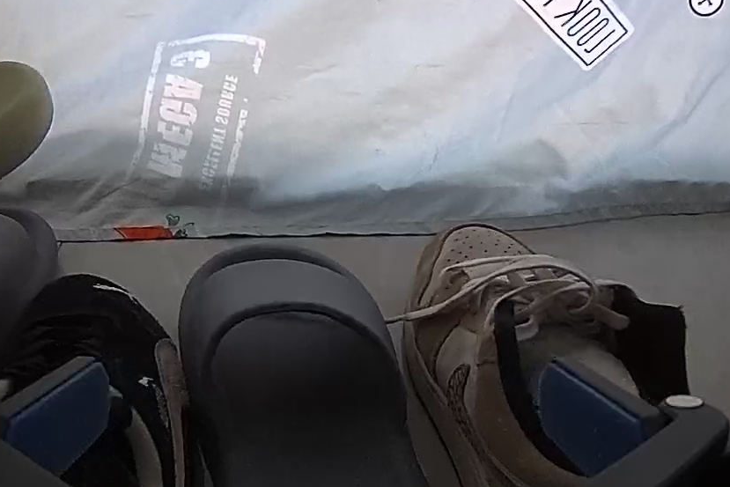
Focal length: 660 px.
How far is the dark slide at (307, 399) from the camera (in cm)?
29.9
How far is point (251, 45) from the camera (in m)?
0.445
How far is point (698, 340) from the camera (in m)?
0.377
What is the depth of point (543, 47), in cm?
41.9
